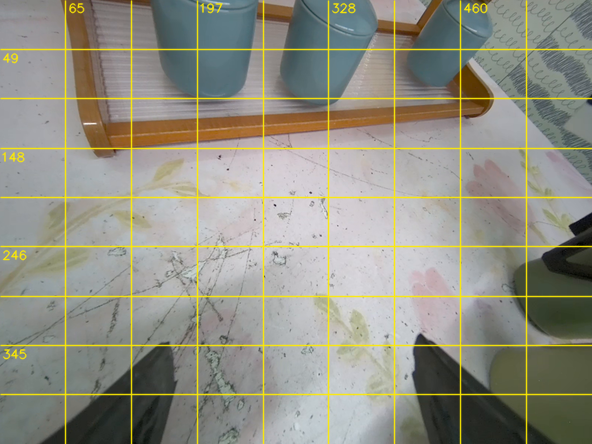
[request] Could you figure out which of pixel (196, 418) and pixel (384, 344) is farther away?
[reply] pixel (384, 344)
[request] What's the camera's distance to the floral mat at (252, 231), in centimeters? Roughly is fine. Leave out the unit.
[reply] 20
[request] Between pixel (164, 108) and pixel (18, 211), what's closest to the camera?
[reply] pixel (18, 211)
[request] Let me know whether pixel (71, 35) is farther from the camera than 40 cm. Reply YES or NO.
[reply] NO.
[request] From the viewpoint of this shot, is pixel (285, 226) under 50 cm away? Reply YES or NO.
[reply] YES.
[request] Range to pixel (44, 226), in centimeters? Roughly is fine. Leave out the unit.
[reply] 16
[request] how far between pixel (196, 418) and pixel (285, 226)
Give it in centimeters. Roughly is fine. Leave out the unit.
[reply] 13
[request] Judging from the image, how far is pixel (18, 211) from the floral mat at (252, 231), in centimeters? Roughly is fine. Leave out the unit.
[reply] 15
